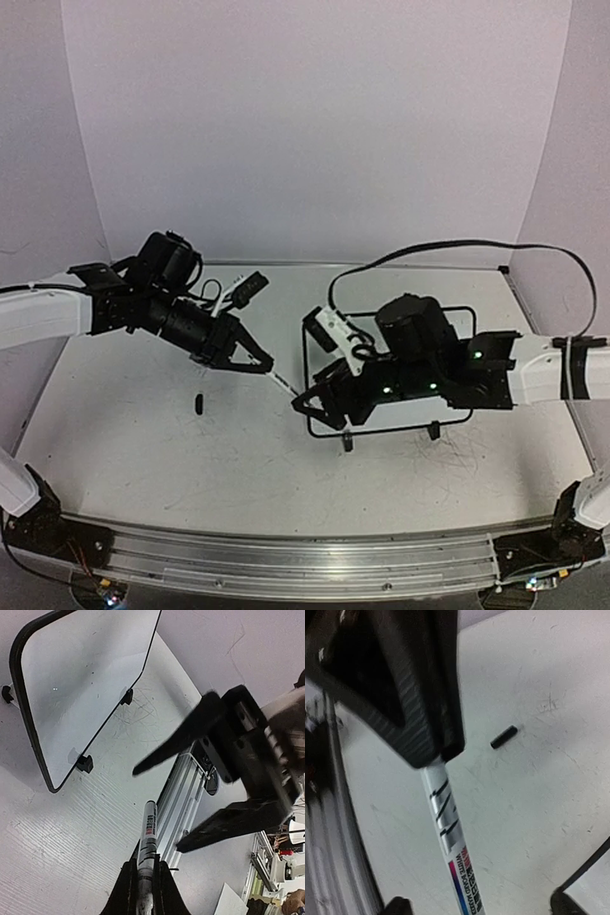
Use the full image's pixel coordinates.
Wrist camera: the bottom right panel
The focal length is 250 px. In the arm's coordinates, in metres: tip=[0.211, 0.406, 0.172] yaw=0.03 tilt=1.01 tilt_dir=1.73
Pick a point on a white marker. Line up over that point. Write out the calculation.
White marker: pixel (460, 870)
Where the gripper would land: (487, 909)
Error right in the image ~ -0.009 m
Error up in the image ~ 0.015 m
Image right, in the arm's axes = (cos(yaw), sin(yaw)) = (cos(0.03), sin(0.03)) = (1.000, 0.030)
Image up, in the arm's axes = (-sin(yaw), cos(yaw)) = (-0.030, 1.000)
Move = error right * image right + error up * image up = -0.009 * (1.000, 0.030) + 0.015 * (-0.030, 1.000) = (-0.009, 0.015) m
Target = tip + move = (0.211, 0.406) + (-0.009, 0.015) = (0.202, 0.421) m
Length of the move = sqrt((-0.009)**2 + 0.015**2) = 0.017 m
Lined up to begin with (within 0.02 m)? 0.017 < 0.02, so yes
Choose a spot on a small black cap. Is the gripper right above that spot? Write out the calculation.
Small black cap: pixel (502, 736)
Where the gripper would land: (487, 909)
Error right in the image ~ -0.004 m
Error up in the image ~ 0.228 m
Image right, in the arm's axes = (cos(yaw), sin(yaw)) = (cos(0.03), sin(0.03)) = (1.000, 0.030)
Image up, in the arm's axes = (-sin(yaw), cos(yaw)) = (-0.030, 1.000)
Move = error right * image right + error up * image up = -0.004 * (1.000, 0.030) + 0.228 * (-0.030, 1.000) = (-0.011, 0.228) m
Target = tip + move = (0.211, 0.406) + (-0.011, 0.228) = (0.200, 0.634) m
Length of the move = sqrt((-0.011)**2 + 0.228**2) = 0.228 m
Lined up (within 0.02 m)? 0.228 >= 0.02, so no
